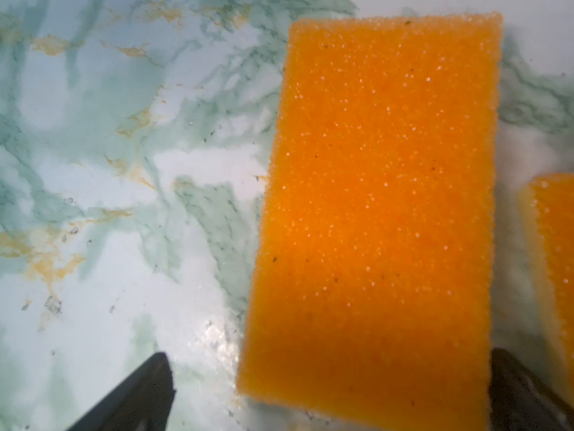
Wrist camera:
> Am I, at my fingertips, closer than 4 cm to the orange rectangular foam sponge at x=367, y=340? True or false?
true
